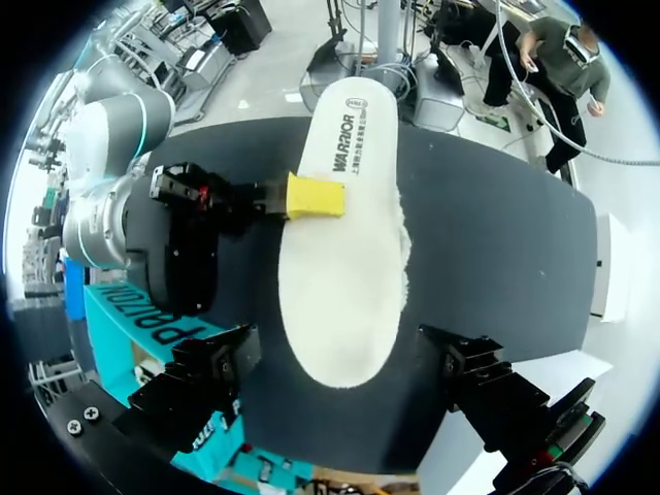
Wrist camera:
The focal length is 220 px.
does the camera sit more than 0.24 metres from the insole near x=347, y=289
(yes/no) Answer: no
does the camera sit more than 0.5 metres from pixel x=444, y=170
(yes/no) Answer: no
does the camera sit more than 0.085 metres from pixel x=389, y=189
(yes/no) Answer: yes
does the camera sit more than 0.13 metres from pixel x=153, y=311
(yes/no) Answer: yes
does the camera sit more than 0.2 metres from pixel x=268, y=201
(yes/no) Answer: no
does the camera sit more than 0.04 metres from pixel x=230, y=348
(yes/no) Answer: yes
